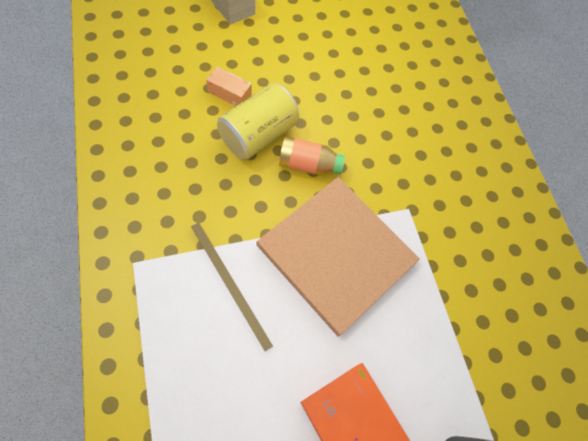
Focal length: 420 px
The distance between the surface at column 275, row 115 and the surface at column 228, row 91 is 4.2 in.
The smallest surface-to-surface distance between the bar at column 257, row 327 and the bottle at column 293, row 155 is 5.8 in.
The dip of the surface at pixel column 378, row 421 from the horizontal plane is 0°.
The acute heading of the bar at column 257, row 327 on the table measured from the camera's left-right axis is 57°.
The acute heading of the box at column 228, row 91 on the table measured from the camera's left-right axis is 28°.
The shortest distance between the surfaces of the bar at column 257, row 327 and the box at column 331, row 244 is 2.1 in.
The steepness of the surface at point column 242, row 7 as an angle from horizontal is 90°.
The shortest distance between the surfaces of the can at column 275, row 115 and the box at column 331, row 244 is 4.2 in.
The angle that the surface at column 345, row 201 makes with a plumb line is 90°.
